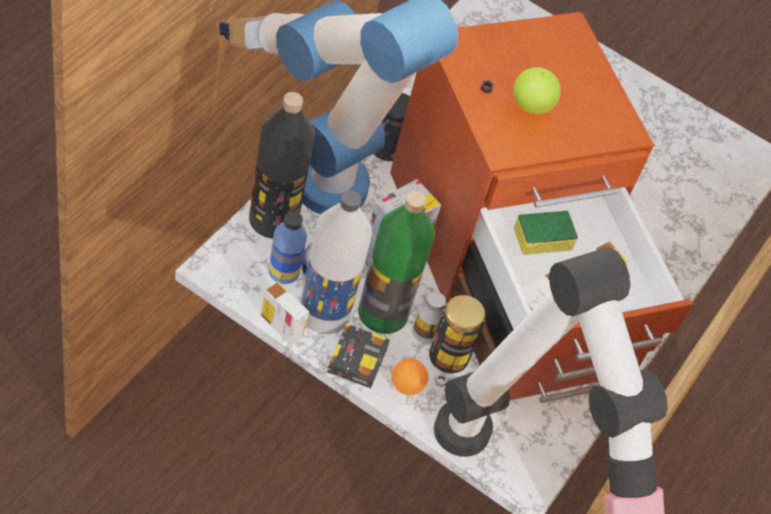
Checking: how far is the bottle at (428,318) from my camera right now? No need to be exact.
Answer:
approximately 232 cm
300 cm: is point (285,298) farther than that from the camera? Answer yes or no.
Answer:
no
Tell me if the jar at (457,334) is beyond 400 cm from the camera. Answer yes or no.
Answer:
no
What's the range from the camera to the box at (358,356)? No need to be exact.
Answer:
approximately 231 cm
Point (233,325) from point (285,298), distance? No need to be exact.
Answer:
approximately 107 cm
